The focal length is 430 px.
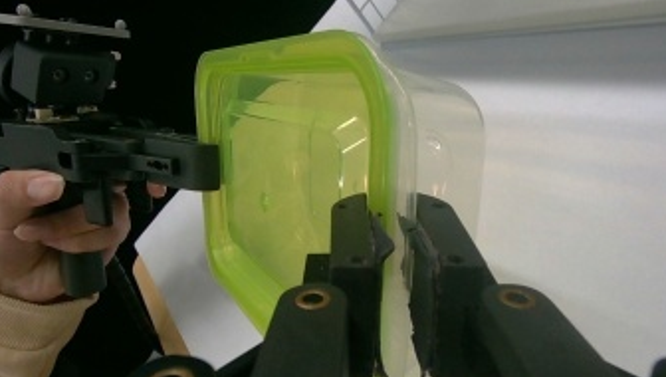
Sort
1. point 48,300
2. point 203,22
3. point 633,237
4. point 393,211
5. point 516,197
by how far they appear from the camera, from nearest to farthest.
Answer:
point 393,211 < point 633,237 < point 516,197 < point 48,300 < point 203,22

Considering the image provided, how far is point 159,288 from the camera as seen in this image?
1.307ft

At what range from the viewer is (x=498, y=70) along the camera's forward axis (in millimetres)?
274

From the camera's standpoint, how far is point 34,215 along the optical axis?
0.899 ft

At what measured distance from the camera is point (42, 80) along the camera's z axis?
0.847 ft

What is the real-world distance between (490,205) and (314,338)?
0.179 m

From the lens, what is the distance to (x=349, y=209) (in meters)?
0.101

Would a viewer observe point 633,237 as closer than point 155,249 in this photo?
Yes

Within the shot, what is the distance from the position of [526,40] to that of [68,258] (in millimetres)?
336

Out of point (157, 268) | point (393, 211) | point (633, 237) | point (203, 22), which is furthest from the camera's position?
point (203, 22)

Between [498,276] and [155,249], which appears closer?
[498,276]

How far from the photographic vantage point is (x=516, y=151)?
227 millimetres

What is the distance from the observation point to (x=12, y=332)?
31.6cm

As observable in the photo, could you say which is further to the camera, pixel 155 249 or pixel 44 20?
pixel 155 249

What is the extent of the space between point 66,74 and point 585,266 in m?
0.300

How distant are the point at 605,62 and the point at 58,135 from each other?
0.295 m

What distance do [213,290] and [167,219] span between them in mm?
177

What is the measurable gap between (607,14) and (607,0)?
0.039 feet

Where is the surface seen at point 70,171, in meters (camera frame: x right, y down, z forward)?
(-0.143, -0.009, 0.241)

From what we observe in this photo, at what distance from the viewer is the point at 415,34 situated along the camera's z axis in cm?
36.2

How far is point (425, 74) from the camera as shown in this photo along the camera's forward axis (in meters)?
0.325

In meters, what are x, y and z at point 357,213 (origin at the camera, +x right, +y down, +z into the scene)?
(0.006, 0.006, 0.098)

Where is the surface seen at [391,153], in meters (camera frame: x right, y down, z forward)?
(0.014, -0.008, 0.101)
